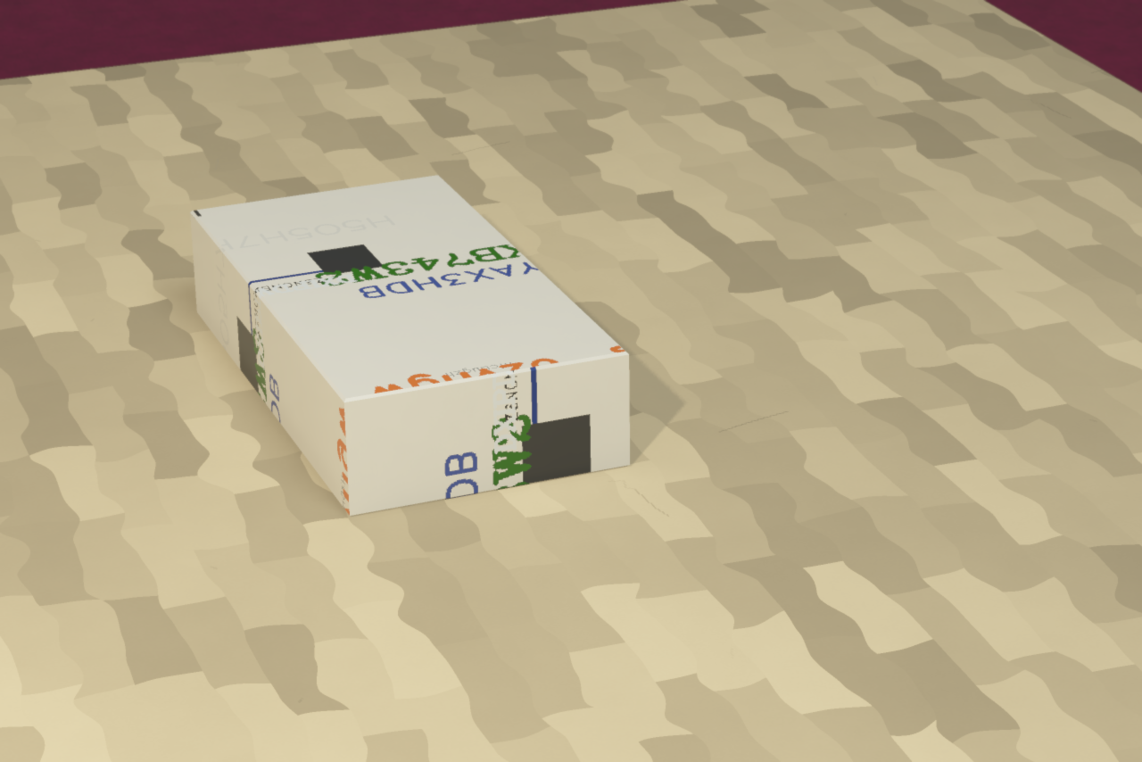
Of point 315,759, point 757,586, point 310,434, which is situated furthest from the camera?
point 310,434

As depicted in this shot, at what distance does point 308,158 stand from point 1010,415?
34.4 cm

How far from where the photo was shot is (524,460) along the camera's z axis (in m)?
0.892

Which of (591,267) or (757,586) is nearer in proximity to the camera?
(757,586)

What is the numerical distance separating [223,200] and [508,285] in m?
0.217

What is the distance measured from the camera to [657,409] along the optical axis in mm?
945

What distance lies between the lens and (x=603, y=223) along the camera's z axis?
1.097 meters

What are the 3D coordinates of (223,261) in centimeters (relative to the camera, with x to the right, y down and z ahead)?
(-11.2, -3.8, 97.5)

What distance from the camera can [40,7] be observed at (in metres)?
4.701

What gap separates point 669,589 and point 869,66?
0.479 m

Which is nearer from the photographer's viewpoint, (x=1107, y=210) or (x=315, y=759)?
(x=315, y=759)

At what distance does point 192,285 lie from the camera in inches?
41.23

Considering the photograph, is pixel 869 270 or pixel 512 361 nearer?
pixel 512 361

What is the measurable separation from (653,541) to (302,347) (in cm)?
12.3

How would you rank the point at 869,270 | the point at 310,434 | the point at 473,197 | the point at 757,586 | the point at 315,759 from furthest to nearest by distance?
the point at 473,197
the point at 869,270
the point at 310,434
the point at 757,586
the point at 315,759

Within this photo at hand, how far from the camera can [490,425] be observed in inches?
34.79

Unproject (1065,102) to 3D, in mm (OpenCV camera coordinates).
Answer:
(198, -112, 1216)

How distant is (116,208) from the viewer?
1.120 m

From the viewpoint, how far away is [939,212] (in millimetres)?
1102

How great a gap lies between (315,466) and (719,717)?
0.616ft

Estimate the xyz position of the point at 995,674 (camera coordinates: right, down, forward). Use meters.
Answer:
(0.110, 0.076, 0.787)

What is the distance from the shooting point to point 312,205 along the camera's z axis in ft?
3.315

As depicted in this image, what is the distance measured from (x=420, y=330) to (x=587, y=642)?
5.60 inches
